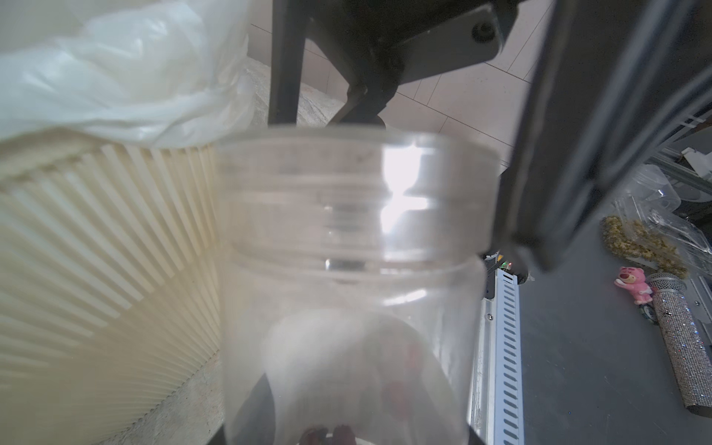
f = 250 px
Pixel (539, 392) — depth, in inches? 13.5 inches from the camera.
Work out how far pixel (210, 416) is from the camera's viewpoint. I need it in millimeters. 254 millimeters.
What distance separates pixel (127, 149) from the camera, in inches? Somewhere near 3.3 inches.
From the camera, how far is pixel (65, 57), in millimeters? I'd say 60 millimeters.
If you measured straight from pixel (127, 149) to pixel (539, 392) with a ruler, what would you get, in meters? Roughly 0.489 meters.
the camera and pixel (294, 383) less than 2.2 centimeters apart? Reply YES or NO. NO
